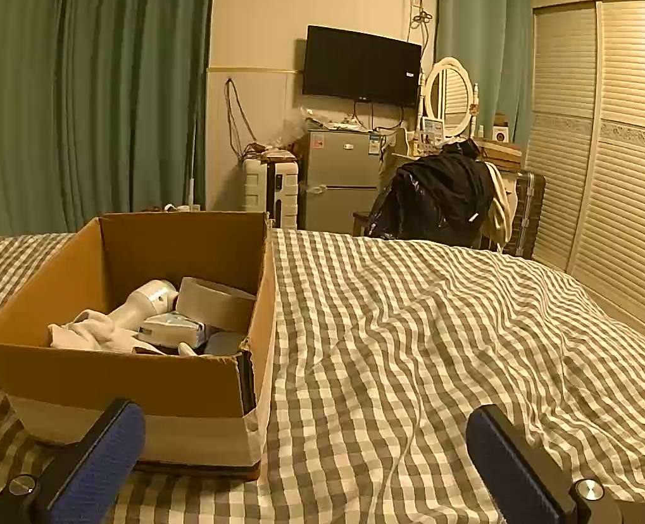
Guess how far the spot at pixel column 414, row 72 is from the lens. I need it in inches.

87.8 in.

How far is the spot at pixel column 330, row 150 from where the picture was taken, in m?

1.984 m.

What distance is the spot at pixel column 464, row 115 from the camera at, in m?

2.368 m.

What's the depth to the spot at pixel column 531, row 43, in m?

2.283 m.

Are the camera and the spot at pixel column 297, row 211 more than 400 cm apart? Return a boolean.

False

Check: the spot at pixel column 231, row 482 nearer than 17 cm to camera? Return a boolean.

False

